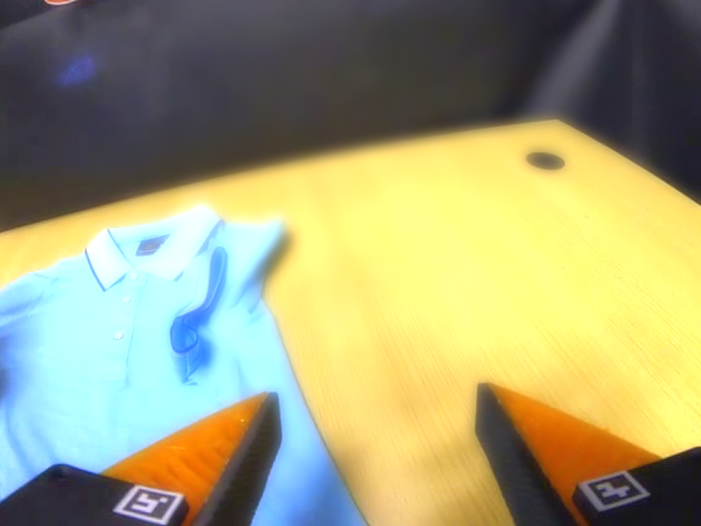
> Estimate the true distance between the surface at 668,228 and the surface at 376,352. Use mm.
That's roughly 342 mm.
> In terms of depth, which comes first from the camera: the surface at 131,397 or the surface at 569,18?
Closer: the surface at 131,397
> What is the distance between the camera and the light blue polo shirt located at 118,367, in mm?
It's about 279 mm away.
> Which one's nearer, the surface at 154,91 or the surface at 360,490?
I'd say the surface at 360,490.
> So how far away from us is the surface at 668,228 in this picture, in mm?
The depth is 330 mm.
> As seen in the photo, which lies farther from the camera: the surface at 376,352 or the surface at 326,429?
the surface at 376,352
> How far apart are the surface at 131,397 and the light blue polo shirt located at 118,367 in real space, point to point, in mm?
approx 40 mm
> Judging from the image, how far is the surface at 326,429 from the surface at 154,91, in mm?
Somewhere around 459 mm.
